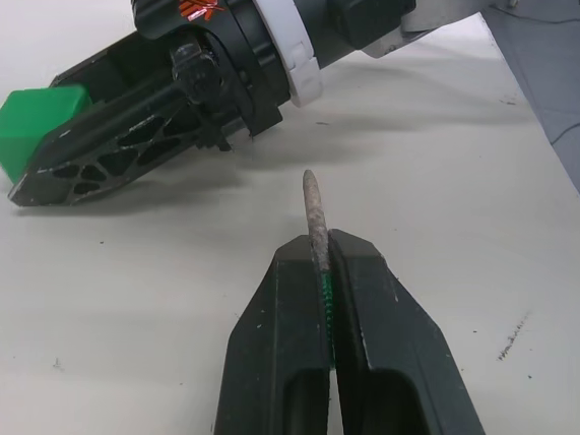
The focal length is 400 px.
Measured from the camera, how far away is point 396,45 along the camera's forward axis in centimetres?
15.9

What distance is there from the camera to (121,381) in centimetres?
10.9

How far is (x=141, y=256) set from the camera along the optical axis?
0.135 metres

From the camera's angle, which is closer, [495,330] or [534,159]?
[495,330]

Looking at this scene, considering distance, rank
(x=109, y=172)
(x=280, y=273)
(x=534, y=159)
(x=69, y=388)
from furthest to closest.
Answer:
(x=534, y=159) → (x=109, y=172) → (x=69, y=388) → (x=280, y=273)

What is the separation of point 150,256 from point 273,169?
5.9cm

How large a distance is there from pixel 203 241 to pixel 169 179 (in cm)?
3.6

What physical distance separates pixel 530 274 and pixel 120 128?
140mm

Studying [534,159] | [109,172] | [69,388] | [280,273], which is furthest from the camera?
[534,159]

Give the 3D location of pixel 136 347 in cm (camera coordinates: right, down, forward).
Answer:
(-4.4, 3.7, 11.5)

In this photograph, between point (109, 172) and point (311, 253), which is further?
point (109, 172)

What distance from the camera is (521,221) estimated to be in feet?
0.490

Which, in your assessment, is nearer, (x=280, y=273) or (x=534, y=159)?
(x=280, y=273)

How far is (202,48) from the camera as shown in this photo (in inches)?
4.60

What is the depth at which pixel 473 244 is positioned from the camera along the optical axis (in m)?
0.141

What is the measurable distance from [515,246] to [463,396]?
0.101m

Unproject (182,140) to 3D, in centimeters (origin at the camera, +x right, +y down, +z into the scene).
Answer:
(-3.6, -2.6, 13.3)

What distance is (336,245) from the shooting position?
0.085 metres

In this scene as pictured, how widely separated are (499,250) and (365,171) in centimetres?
5.7

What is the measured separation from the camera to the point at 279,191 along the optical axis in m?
0.155

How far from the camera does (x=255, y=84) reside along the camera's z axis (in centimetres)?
12.8

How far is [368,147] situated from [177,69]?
0.091 m

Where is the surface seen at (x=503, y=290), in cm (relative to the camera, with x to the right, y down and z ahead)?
(6.9, 2.3, 13.0)
